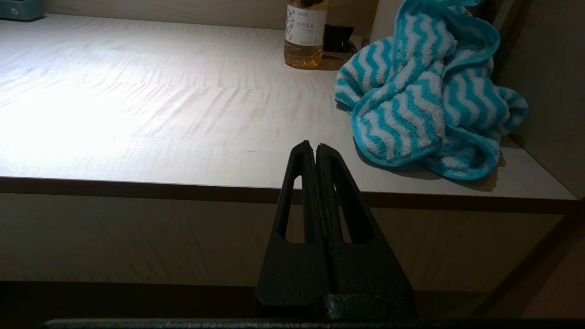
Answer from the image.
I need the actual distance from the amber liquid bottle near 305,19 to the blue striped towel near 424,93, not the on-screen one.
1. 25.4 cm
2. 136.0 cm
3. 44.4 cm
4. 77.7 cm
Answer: 1. 25.4 cm
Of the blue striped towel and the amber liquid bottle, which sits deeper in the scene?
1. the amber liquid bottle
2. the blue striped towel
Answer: 1. the amber liquid bottle
